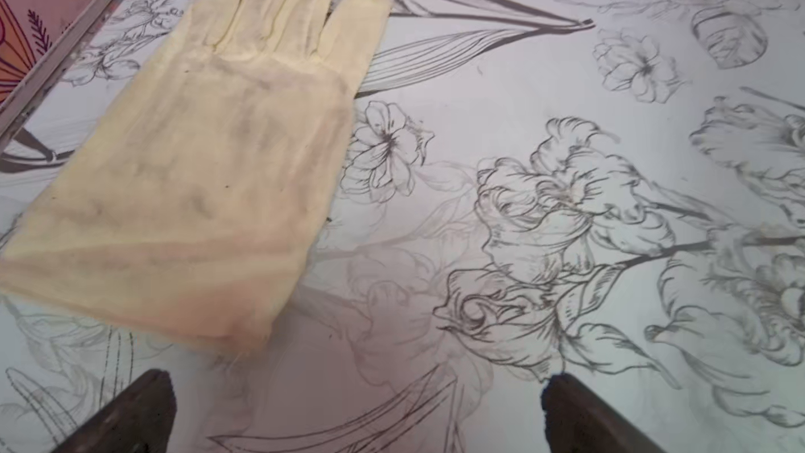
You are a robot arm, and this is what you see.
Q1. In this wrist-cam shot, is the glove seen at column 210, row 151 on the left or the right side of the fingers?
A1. left

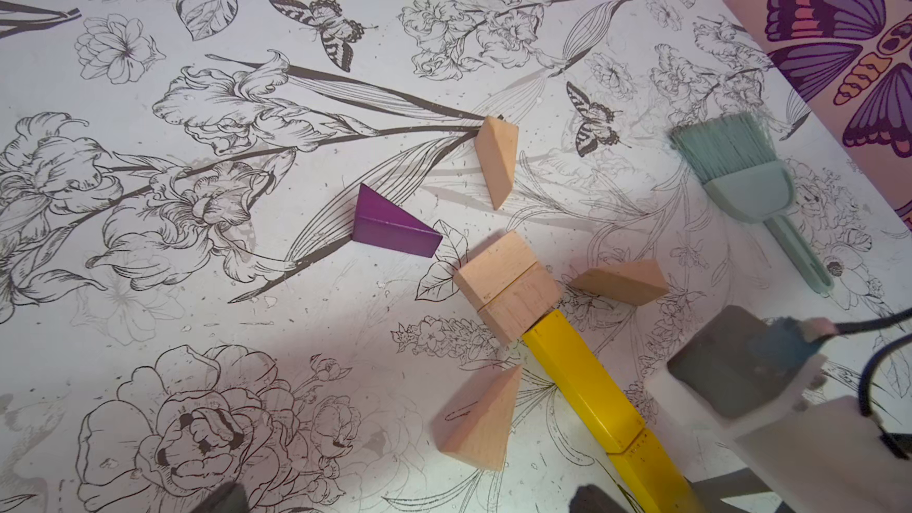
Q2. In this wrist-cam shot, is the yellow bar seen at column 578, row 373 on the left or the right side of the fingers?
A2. right

